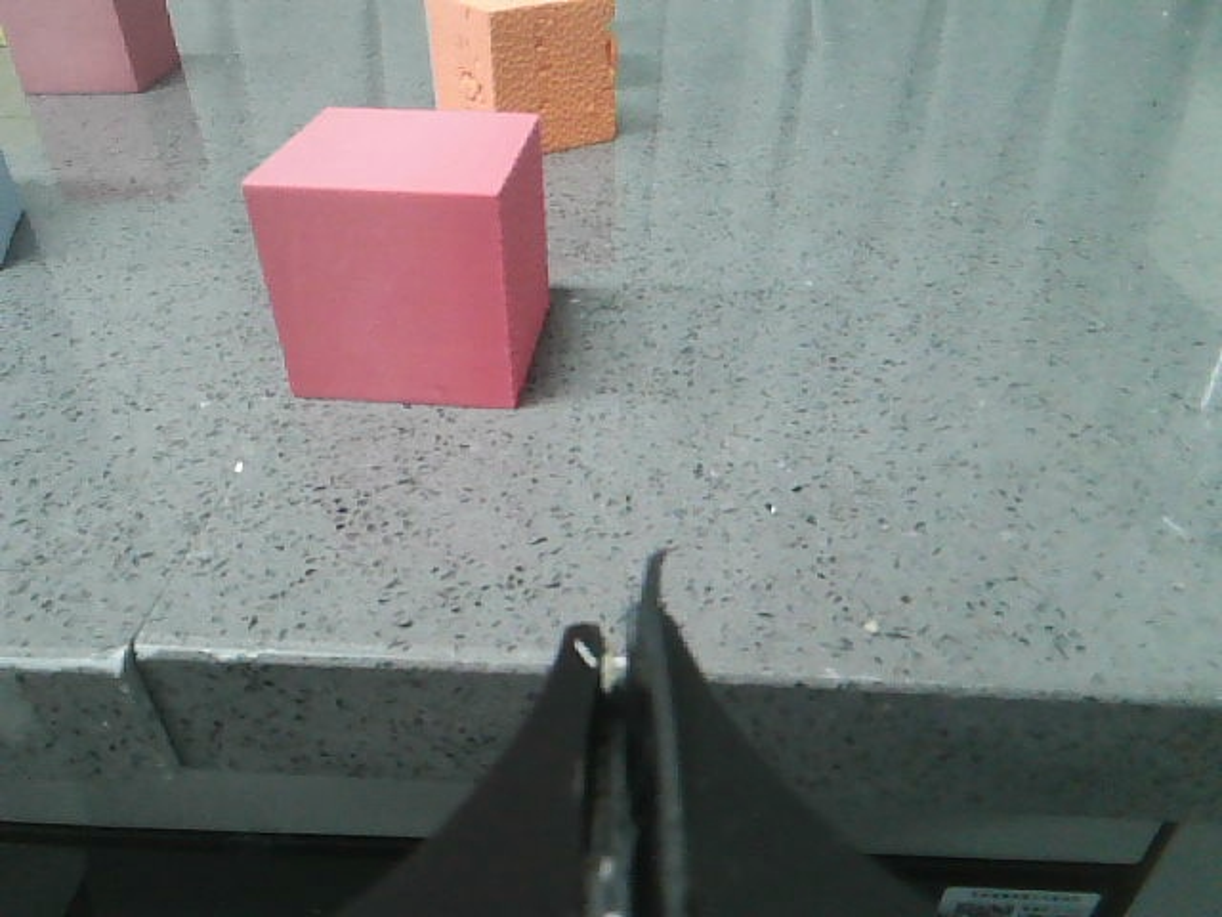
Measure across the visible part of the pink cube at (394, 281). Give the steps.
Real size ≈ 8.3 cm
Endpoints: (392, 402), (399, 109)
Size in the image = sqrt((399 - 392)^2 + (402 - 109)^2) = 293 px
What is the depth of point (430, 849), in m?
0.07
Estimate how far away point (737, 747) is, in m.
0.08
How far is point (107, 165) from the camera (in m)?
0.41
